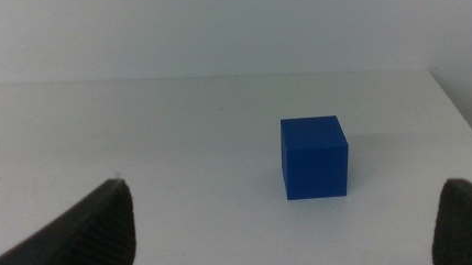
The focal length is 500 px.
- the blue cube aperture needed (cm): 5.3
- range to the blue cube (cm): 39.3
